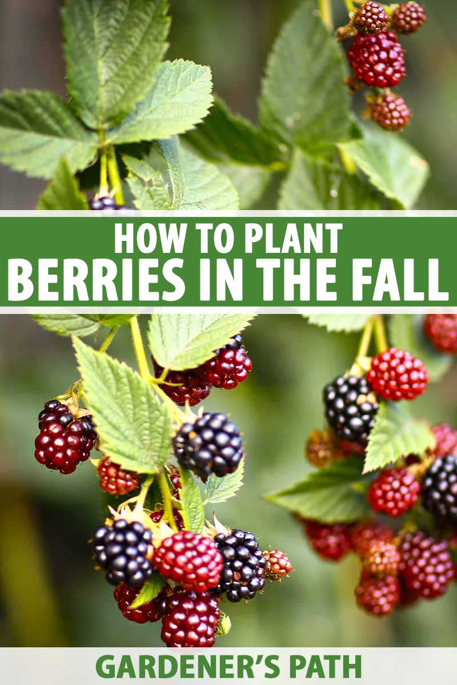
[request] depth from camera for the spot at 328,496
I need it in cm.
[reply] Roughly 45.5 cm.
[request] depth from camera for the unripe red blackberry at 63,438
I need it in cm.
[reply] Roughly 34.9 cm.
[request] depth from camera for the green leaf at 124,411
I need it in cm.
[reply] Roughly 33.9 cm.
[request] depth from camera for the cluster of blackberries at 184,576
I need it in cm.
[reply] Roughly 33.0 cm.
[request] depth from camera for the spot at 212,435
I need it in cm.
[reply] Roughly 32.9 cm.
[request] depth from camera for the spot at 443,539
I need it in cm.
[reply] Roughly 46.2 cm.
